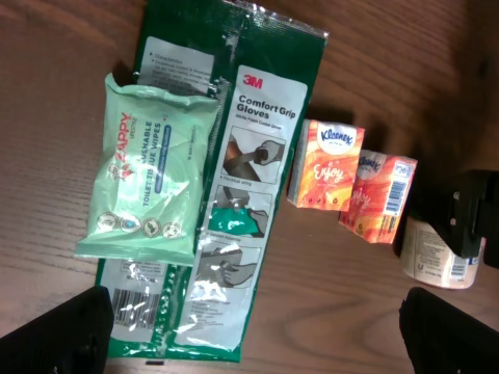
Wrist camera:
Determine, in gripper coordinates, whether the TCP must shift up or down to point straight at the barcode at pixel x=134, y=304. In the gripper frame, the vertical direction toward the barcode at pixel x=134, y=304 is down.
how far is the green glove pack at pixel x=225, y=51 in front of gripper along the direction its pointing The green glove pack at pixel x=225, y=51 is 20.3 cm ahead.
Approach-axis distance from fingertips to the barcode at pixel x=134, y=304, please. It's 13.3 cm.
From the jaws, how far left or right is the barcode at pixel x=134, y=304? About 9.8 cm left.
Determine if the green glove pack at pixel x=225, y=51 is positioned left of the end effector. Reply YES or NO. YES
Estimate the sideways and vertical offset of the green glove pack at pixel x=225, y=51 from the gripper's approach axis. The alignment correction needed for the green glove pack at pixel x=225, y=51 in gripper coordinates is 2.2 cm left and 5.3 cm up.
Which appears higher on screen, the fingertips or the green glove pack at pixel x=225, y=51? The green glove pack at pixel x=225, y=51 is higher in the photo.
